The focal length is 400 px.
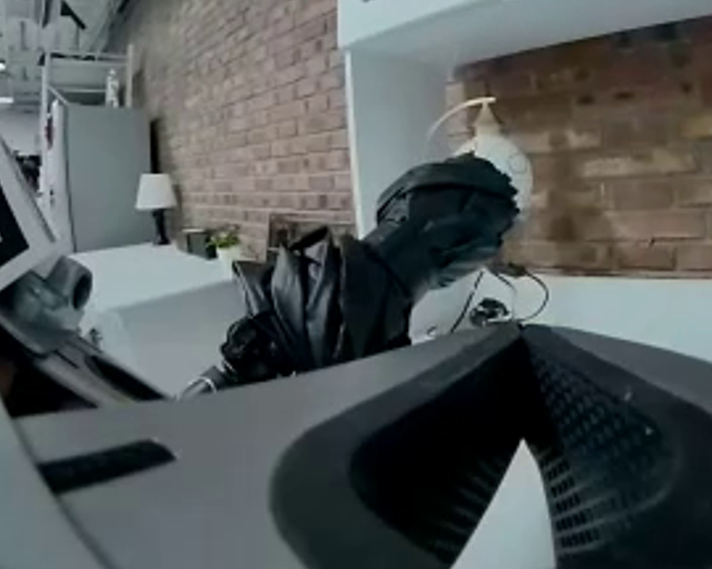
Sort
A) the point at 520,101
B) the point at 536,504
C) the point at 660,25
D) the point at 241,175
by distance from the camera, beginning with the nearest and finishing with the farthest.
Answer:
the point at 536,504 → the point at 660,25 → the point at 520,101 → the point at 241,175

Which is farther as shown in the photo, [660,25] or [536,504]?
[660,25]

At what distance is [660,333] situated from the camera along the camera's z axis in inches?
19.47

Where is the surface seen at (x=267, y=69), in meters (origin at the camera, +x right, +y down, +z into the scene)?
(-0.374, -0.752, 1.411)

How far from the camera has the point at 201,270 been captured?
5.629 ft

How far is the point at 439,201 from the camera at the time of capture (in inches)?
10.46

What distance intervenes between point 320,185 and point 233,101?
0.713 m

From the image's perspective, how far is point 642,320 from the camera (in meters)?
0.531

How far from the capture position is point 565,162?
67.2 centimetres

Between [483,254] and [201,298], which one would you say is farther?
[201,298]

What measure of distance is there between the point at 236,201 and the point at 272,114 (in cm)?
49.7

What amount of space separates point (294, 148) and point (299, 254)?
122.5 centimetres

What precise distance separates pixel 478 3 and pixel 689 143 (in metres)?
0.448

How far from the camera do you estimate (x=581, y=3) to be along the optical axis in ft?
1.188

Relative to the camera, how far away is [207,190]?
207.2cm

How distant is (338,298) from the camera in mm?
228

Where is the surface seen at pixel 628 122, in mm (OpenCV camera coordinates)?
(470, -267, 549)

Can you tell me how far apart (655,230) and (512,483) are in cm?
51.0

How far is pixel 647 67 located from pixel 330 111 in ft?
3.017

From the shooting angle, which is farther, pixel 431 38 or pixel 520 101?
pixel 520 101

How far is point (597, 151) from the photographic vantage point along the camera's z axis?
615mm

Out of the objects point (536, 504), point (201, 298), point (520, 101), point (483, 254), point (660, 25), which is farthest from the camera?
point (201, 298)

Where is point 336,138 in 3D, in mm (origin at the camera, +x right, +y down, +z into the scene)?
(-76, -424, 1187)
